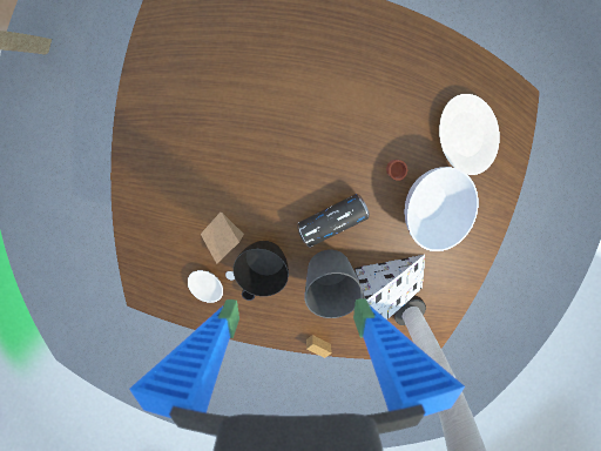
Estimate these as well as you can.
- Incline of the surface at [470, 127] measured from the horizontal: 0 deg
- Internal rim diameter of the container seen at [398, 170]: 3.3 cm
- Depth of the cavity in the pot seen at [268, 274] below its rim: 6.2 cm
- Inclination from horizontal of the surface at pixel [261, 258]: 0 deg
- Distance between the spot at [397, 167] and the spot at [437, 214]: 14.5 cm
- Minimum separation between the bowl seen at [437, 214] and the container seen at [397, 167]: 2.2 cm
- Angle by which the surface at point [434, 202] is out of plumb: 90 deg
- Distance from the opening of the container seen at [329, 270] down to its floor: 10.2 cm
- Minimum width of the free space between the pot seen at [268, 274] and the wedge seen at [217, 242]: 1.7 cm
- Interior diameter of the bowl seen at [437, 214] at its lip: 16.1 cm
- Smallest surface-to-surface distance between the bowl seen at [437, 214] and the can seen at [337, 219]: 6.7 cm
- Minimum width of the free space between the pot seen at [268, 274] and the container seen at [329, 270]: 3.5 cm
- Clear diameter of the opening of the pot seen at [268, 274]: 10.7 cm
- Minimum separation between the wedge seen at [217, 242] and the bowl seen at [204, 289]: 4.7 cm
